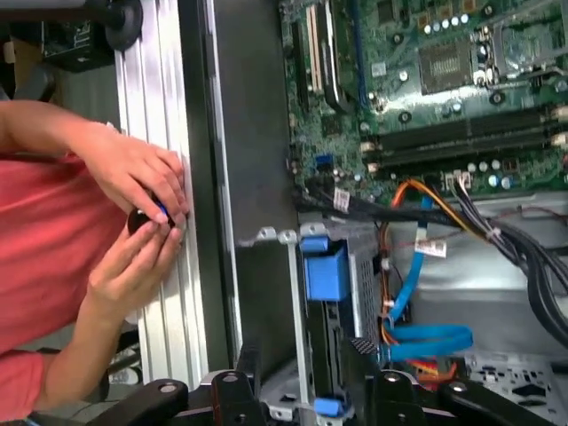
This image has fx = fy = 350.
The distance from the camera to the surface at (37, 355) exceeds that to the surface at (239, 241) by 35.0 cm.
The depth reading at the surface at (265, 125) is 32.8 cm.
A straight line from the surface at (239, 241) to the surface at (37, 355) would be 56.9 cm long.
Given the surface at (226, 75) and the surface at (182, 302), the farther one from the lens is the surface at (182, 302).
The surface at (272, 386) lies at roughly 26.6 cm from the camera.
